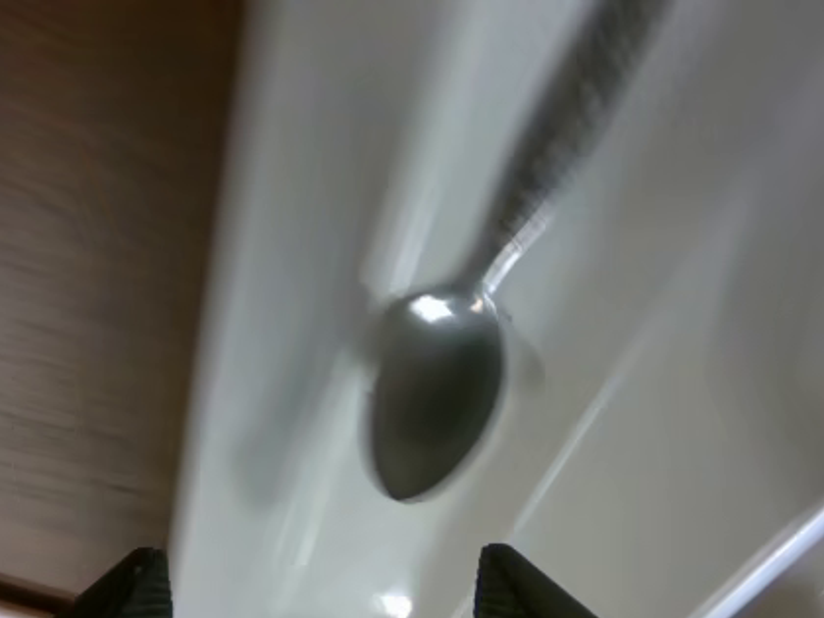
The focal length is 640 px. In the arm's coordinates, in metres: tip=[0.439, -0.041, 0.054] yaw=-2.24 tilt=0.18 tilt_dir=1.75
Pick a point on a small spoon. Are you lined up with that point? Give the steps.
Small spoon: at (440, 346)
Going straight down, the gripper lands at: (356, 349)
Error right in the picture ≈ 0.019 m
Error up in the picture ≈ 0.003 m
Picture right, in the arm's axes = (cos(yaw), sin(yaw)) = (cos(-2.24), sin(-2.24)) = (-0.620, -0.784)
Picture up, in the arm's axes = (-sin(yaw), cos(yaw)) = (0.784, -0.620)
Move = error right · picture right + error up · picture up = 0.019 · (-0.620, -0.784) + 0.003 · (0.784, -0.620) = (-0.009, -0.017) m
New position = tip + move = (0.439, -0.041) + (-0.009, -0.017) = (0.430, -0.058) m
Length of the move = √((-0.009)² + (-0.017)²) = 0.019 m
Lined up (within 0.02 m)? 0.019 < 0.02, so yes
